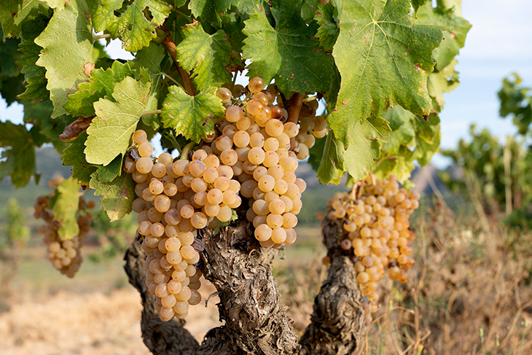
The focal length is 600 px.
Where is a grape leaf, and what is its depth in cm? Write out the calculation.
Pixel: (116, 121)
Edge pixels: (92, 163), (138, 82)
Size in the image = sqrt((138 - 92)^2 + (163 - 82)^2) = 93 px
Real size ≈ 8.8 cm
Distance from the camera = focal length * real size / size in the image = 600 * 8.8 / 93 = 56.8 cm
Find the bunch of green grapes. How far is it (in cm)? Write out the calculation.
Pixel: (215, 192)
Edge pixels: (147, 286), (283, 108)
Size in the image = sqrt((283 - 147)^2 + (286 - 108)^2) = 224 px
Real size ≈ 22.1 cm
Distance from the camera = focal length * real size / size in the image = 600 * 22.1 / 224 = 59.2 cm
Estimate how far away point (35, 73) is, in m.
0.616
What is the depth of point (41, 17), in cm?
61.6
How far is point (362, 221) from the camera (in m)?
0.830
